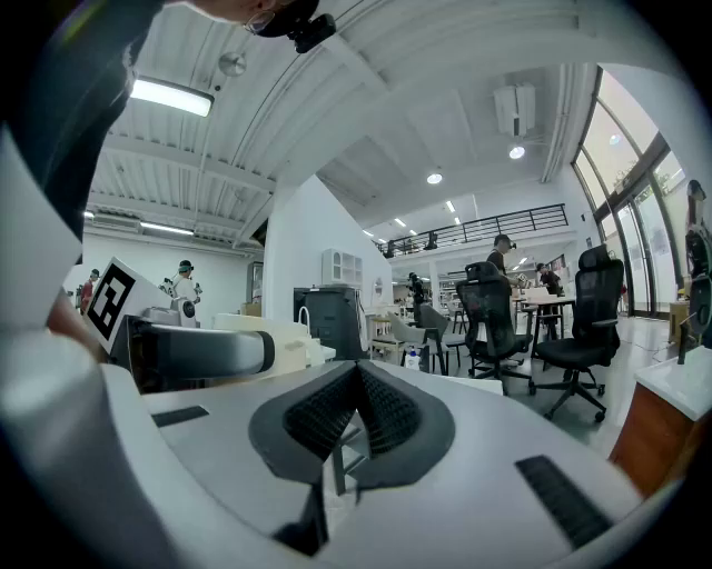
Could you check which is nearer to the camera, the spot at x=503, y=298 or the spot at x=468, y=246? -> spot at x=503, y=298
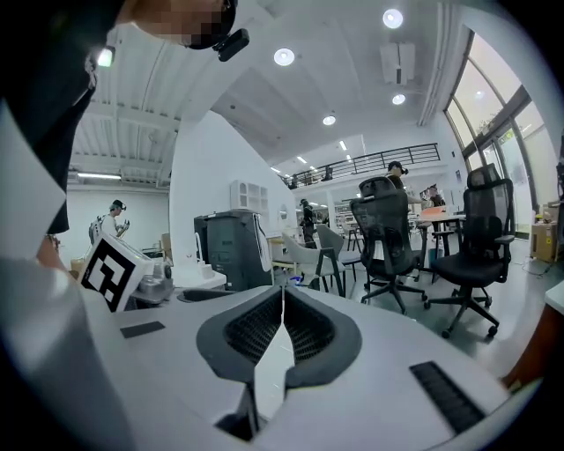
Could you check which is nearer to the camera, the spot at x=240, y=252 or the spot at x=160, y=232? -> spot at x=240, y=252
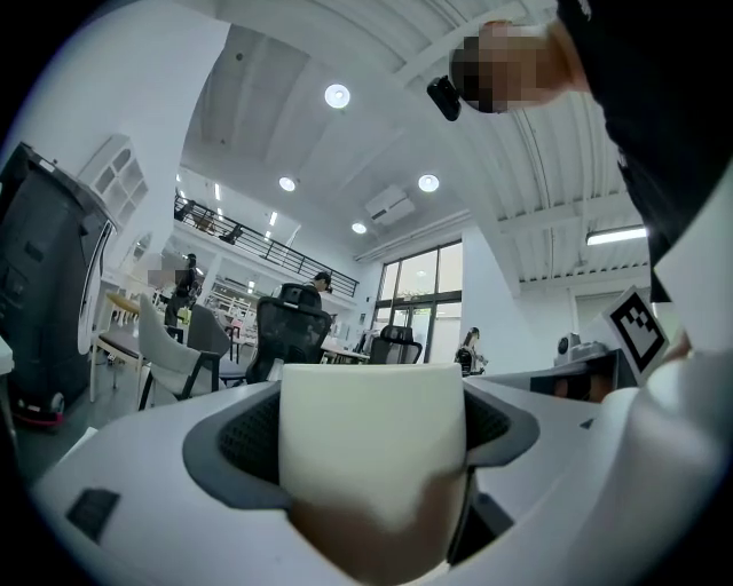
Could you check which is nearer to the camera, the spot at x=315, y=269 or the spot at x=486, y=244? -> spot at x=486, y=244
